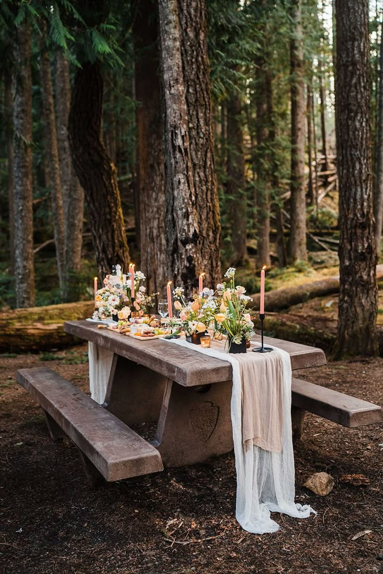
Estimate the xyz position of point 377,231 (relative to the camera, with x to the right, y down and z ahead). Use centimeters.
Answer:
(459, -137, 1266)

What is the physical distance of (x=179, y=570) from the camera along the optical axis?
2.70 metres

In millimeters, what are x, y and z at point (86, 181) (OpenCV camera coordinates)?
(-1799, -1808, 8797)

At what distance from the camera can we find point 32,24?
6875mm

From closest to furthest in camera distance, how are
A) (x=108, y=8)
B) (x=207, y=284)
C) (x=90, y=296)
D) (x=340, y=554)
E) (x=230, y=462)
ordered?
(x=340, y=554)
(x=230, y=462)
(x=207, y=284)
(x=108, y=8)
(x=90, y=296)

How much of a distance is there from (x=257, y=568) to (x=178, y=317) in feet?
8.12

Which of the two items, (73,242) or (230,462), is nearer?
(230,462)

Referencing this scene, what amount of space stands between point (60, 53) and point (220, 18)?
14.2ft

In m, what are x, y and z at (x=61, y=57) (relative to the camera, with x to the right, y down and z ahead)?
(-2.92, -5.13, 11.48)

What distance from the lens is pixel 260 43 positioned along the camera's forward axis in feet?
45.4

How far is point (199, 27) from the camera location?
5695 mm

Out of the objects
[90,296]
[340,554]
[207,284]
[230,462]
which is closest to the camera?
[340,554]

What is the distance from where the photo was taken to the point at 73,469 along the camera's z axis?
414cm

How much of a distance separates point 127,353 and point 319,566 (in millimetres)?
2021

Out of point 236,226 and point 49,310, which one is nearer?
point 49,310

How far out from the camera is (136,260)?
16828 mm

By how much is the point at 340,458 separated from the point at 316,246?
46.7ft

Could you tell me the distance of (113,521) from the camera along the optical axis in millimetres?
3232

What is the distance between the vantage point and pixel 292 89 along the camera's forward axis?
1440 centimetres

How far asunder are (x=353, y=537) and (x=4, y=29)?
9.36 m

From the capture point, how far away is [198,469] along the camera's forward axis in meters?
4.00

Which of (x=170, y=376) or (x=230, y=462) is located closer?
(x=170, y=376)

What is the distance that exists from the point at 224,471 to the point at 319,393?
3.14 ft
